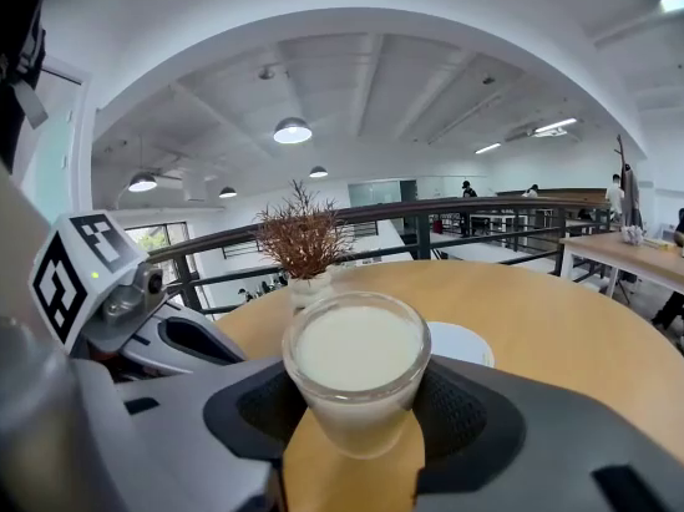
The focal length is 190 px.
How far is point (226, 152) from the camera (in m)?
3.956
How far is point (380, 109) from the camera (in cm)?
380.7
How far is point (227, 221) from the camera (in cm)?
516.4
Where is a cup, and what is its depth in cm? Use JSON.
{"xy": [358, 364], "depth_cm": 6.3}
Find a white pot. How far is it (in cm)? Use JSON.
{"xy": [305, 290], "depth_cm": 40.8}
